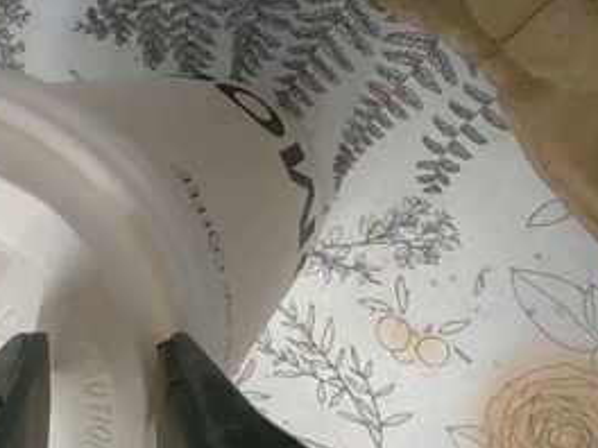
Prompt: How far from the camera would you say the surface at (325, 408) is in cm? Leave out the unit.
Response: 27.2

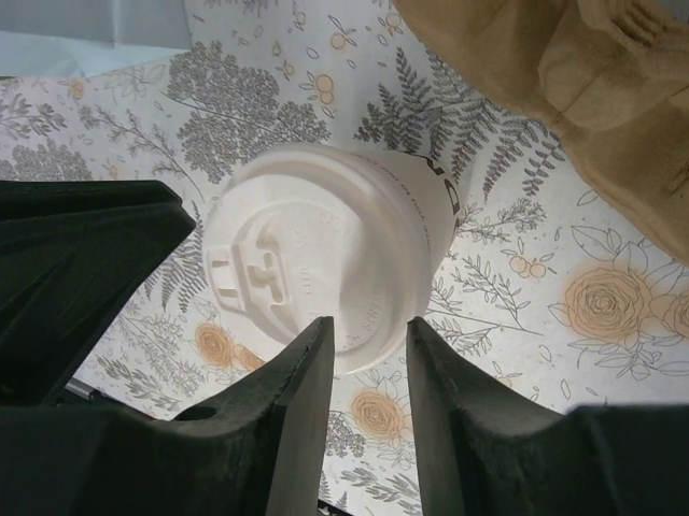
Prompt: How far from the camera would you say the surface at (497, 177) is in cm? Leave out the unit.
Response: 24.0

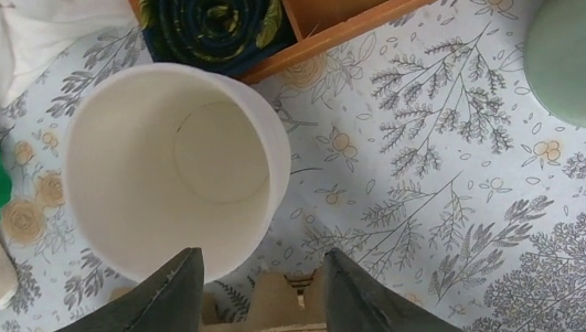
Prompt: How far from the camera would you say the surface at (352, 100) is in cm? Leave out the unit.
Response: 34.9

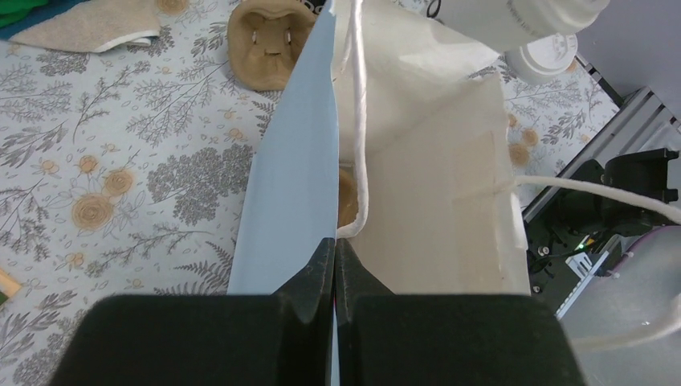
Prompt: How far from the camera would you say the surface at (151, 157) is in cm? Leave out the unit.
Response: 40.3

